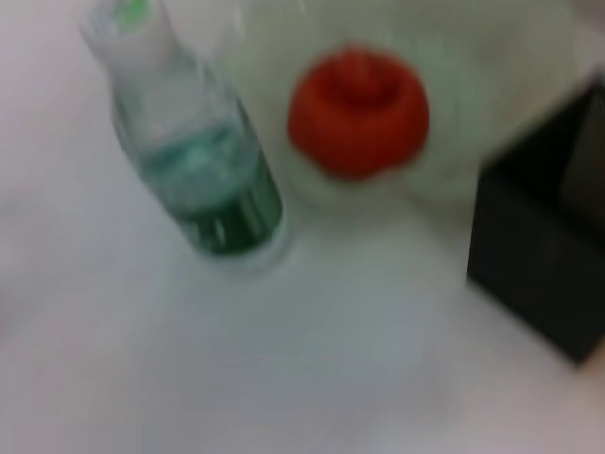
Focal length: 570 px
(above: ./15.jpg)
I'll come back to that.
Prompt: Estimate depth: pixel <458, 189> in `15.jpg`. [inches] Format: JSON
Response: {"answer_in": 13.1}

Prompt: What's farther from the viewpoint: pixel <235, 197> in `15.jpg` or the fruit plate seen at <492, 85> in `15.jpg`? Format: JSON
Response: {"answer": "fruit plate seen at <492, 85> in `15.jpg`"}

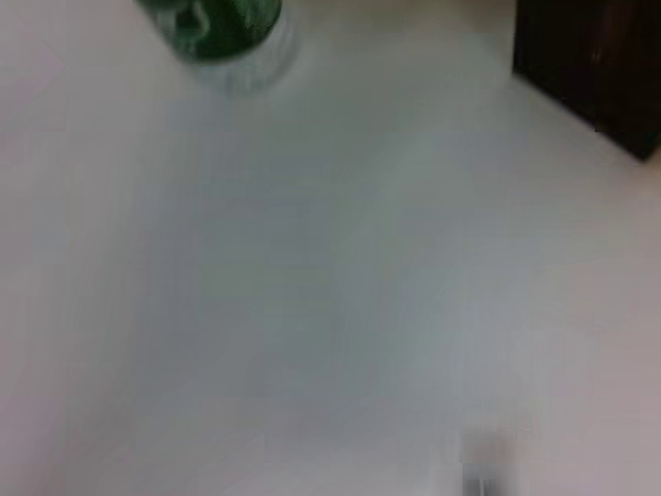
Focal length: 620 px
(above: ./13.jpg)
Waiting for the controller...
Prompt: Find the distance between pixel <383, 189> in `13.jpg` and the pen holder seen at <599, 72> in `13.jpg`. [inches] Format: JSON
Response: {"answer_in": 3.8}

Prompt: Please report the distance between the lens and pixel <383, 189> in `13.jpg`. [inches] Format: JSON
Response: {"answer_in": 10.9}

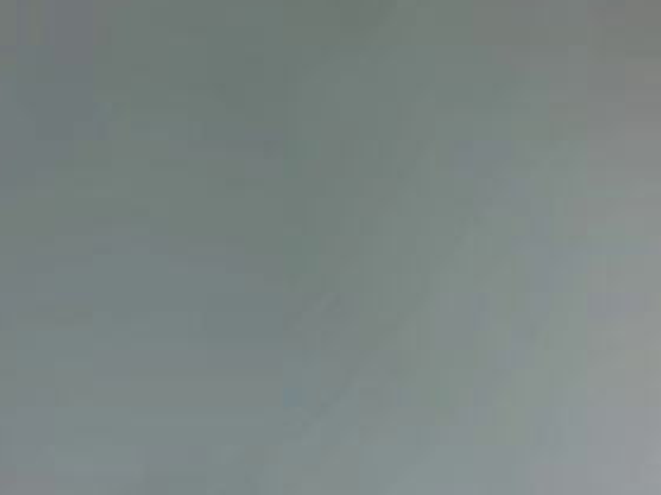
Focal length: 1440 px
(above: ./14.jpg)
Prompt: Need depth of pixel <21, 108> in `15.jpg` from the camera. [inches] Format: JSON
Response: {"answer_in": 17.4}

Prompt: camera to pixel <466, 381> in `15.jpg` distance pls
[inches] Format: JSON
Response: {"answer_in": 11.0}

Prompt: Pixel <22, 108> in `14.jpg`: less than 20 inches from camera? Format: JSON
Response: {"answer": true}

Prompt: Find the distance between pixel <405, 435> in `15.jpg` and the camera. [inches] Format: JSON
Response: {"answer_in": 10.8}

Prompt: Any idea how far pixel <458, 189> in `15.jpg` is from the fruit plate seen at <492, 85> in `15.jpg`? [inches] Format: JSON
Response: {"answer_in": 3.0}

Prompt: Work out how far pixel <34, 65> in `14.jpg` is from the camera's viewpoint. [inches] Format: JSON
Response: {"answer_in": 10.0}

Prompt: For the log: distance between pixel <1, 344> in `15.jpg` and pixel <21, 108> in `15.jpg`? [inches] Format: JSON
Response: {"answer_in": 7.6}

